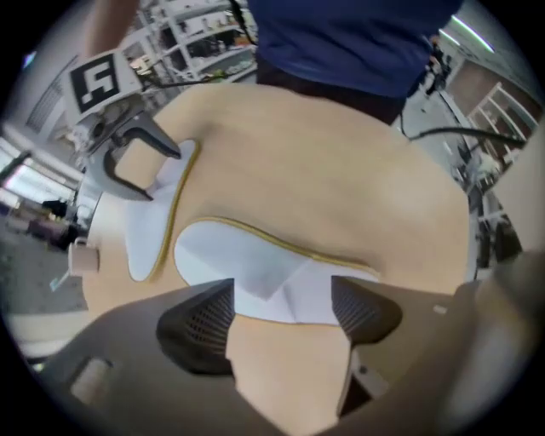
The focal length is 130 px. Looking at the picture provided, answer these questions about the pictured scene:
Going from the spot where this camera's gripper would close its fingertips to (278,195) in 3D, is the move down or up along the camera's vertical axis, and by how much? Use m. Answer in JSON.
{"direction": "up", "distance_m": 0.082}

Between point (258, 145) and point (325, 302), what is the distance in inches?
9.80

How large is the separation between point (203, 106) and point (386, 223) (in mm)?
525

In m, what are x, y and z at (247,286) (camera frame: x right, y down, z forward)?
(-0.032, 0.076, 0.126)

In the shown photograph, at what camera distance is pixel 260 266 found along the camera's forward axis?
5.20 inches

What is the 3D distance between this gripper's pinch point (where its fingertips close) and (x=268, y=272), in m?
0.027

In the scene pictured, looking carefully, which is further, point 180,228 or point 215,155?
point 215,155

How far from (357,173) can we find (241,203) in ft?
0.593

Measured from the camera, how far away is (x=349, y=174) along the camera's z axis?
0.574 feet

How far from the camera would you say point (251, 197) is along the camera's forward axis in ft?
0.573

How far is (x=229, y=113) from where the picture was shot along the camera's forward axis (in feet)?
0.815

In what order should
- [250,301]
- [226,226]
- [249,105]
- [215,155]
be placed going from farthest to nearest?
[249,105] → [215,155] → [226,226] → [250,301]

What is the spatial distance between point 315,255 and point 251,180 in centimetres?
13.4

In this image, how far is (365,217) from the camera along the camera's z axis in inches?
6.08

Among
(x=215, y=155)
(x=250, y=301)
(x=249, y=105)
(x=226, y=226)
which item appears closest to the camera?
(x=250, y=301)

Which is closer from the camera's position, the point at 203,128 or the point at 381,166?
the point at 381,166

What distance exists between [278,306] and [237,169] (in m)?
0.196

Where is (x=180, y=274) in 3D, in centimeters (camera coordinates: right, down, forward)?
(-13.1, 8.0, 14.2)

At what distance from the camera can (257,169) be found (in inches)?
7.42

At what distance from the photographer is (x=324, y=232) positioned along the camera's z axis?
0.153m

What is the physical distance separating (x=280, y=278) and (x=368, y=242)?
12.1cm

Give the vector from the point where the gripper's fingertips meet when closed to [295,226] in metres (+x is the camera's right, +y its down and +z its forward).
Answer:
(0.015, -0.041, 0.048)

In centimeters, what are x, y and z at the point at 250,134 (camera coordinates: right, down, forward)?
(-4.9, -15.3, 21.5)

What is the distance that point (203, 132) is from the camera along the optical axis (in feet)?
0.765

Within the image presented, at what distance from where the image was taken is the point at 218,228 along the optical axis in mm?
150

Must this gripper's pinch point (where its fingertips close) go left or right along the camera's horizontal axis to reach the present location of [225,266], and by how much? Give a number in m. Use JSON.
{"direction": "left", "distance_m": 0.066}

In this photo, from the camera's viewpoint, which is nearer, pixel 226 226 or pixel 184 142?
pixel 226 226
